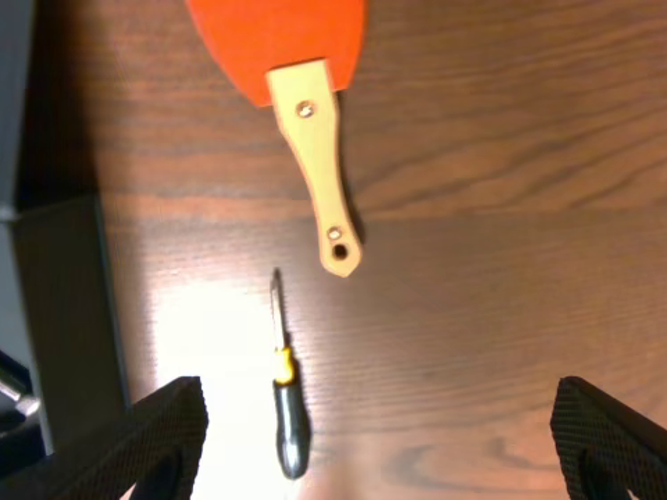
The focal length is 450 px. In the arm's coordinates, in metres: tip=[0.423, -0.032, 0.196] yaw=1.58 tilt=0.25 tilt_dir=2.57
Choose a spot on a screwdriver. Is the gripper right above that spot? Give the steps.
Screwdriver: pixel (292, 418)
Going straight down, the gripper lands at: (335, 238)
Error right in the picture ≈ -0.030 m
Error up in the picture ≈ -0.127 m
Picture right, in the arm's axes = (cos(yaw), sin(yaw)) = (cos(1.58), sin(1.58)) = (-0.009, 1.000)
Picture up, in the arm's axes = (-sin(yaw), cos(yaw)) = (-1.000, -0.009)
Move = error right * picture right + error up * picture up = -0.030 * (-0.009, 1.000) + (-0.127) * (-1.000, -0.009) = (0.127, -0.029) m
Goal = tip + move = (0.423, -0.032) + (0.127, -0.029) = (0.550, -0.061) m
Length of the move = sqrt(0.127^2 + (-0.029)^2) = 0.130 m
Lined up (within 0.02 m)? 0.130 >= 0.02, so no
